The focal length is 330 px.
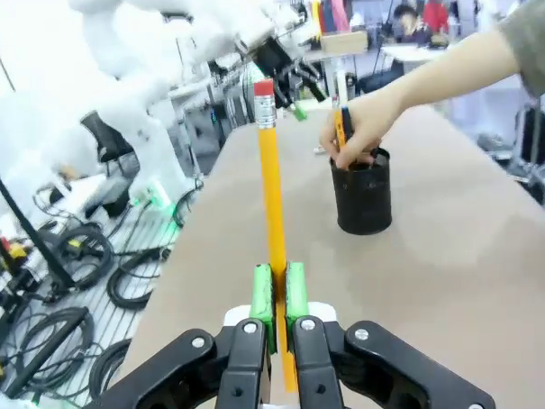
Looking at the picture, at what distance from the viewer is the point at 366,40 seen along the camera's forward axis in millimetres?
2037

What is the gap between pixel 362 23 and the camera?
4580 millimetres

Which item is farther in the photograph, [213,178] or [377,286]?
[213,178]

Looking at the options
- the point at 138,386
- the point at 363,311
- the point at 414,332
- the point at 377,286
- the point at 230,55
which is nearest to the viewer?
the point at 138,386

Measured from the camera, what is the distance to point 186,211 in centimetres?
87.1

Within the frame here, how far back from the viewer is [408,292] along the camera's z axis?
33.2 centimetres

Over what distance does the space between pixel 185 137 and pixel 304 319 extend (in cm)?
266.5

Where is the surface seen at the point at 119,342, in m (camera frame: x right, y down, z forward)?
(-0.278, 0.248, 0.510)

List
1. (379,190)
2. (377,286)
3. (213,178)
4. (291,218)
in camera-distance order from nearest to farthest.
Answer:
(377,286) → (379,190) → (291,218) → (213,178)

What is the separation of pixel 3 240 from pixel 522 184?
2.512 metres

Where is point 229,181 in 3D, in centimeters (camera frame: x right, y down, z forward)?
(-8.9, -4.7, 66.5)

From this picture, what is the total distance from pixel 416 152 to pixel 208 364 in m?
0.620

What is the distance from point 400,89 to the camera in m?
0.378

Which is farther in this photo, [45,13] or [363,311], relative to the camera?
[45,13]

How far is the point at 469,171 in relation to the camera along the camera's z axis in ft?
1.660

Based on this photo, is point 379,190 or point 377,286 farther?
point 379,190

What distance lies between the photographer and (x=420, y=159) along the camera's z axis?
1.902 ft

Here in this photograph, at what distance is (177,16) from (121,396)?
0.813 metres

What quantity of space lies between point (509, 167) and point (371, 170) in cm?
211.1

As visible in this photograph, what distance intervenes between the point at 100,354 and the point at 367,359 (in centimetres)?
57.5

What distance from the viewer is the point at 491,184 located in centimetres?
46.2

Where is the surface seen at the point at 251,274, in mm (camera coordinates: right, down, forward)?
(-27, 90, 416)

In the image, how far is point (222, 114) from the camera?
259.1cm
